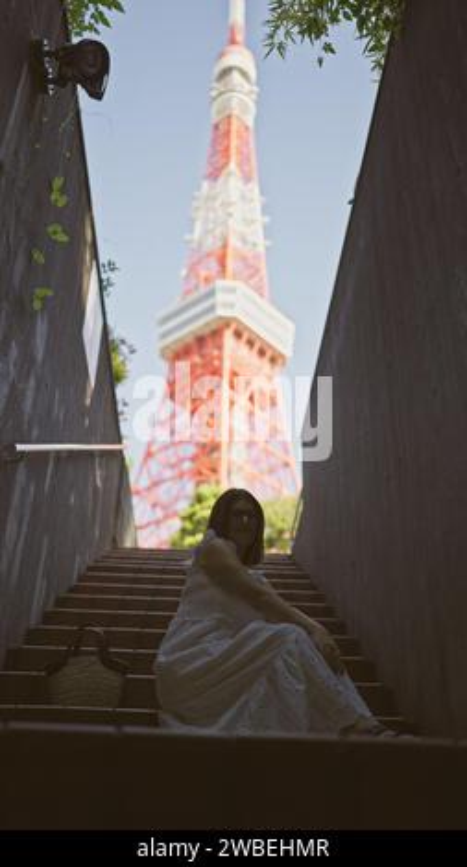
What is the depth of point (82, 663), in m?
2.365
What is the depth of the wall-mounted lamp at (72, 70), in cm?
293.6
